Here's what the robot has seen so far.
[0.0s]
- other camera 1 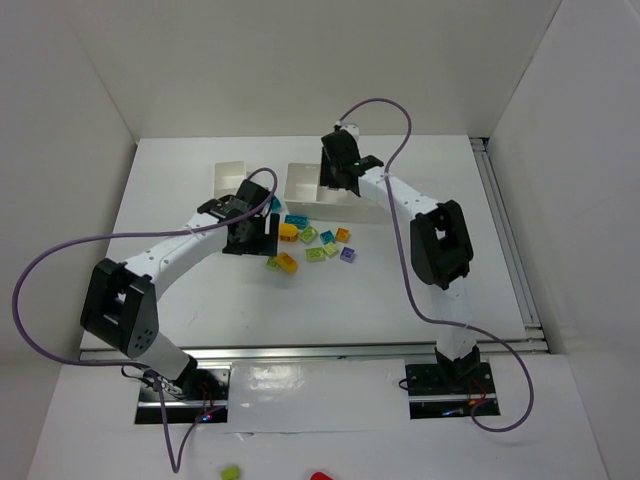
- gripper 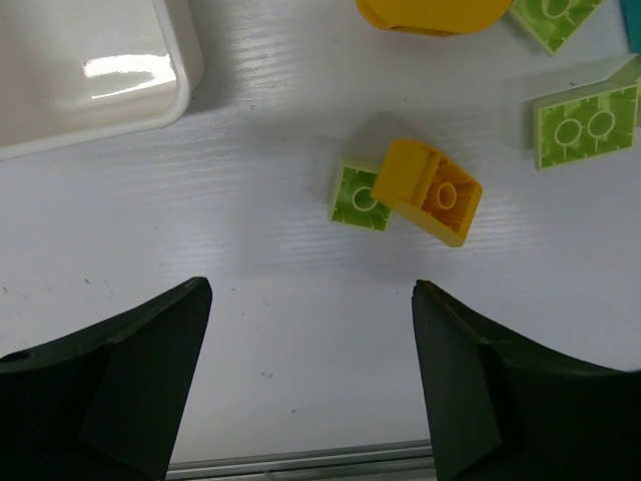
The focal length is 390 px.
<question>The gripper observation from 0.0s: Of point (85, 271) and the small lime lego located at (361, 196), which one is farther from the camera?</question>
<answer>point (85, 271)</answer>
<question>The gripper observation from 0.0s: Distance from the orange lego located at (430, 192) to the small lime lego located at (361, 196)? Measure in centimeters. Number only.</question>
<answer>3.5</answer>
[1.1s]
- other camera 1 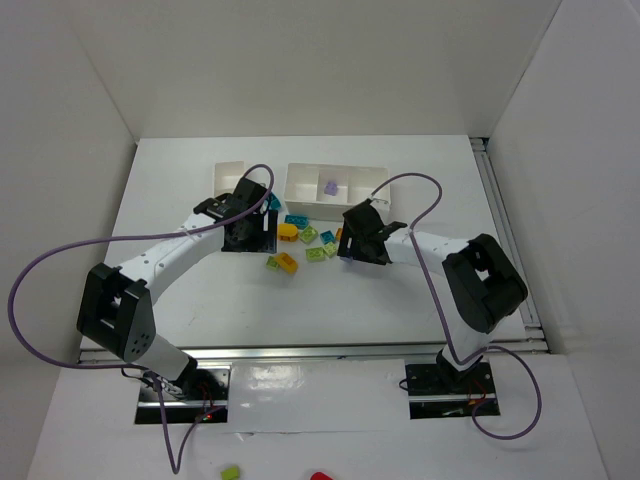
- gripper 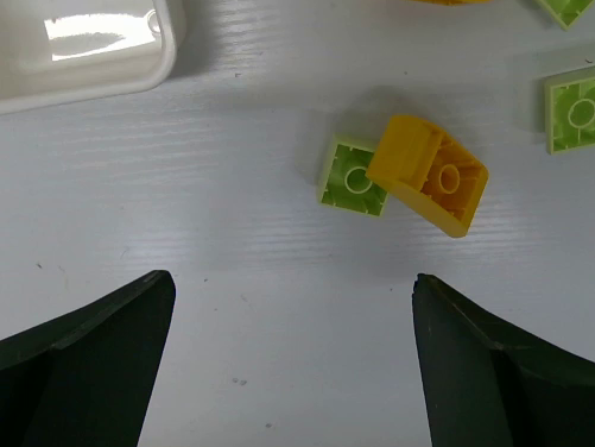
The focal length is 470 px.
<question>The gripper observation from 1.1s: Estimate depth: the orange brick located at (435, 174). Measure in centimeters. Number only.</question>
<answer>20.5</answer>
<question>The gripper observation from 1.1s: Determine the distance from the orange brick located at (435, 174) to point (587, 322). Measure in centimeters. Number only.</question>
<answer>15.6</answer>
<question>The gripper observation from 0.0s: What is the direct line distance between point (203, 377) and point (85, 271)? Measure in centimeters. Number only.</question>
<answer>10.6</answer>
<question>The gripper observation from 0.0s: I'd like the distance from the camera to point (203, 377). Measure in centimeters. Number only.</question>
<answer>27.6</answer>
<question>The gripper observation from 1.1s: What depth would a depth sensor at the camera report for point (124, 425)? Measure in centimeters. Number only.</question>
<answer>11.3</answer>
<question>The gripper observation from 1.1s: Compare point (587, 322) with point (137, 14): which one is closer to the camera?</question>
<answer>point (137, 14)</answer>
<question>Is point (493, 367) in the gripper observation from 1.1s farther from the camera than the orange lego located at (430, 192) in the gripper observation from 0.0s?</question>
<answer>No</answer>
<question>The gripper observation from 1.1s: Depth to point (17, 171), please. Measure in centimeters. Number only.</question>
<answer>23.2</answer>
